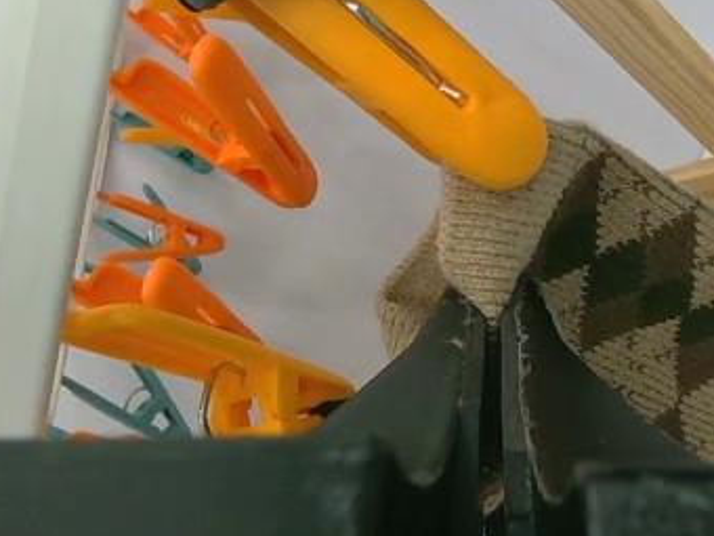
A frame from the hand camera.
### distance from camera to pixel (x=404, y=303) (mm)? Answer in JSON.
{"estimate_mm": 153}

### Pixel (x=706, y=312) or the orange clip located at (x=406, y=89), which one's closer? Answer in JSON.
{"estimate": "orange clip located at (x=406, y=89)"}

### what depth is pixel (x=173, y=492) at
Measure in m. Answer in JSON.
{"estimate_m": 0.036}

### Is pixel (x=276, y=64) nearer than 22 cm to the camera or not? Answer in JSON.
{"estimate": false}

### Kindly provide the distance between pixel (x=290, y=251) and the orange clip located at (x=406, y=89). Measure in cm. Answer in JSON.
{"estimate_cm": 42.6}

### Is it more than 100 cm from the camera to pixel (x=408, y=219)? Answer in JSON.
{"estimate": false}

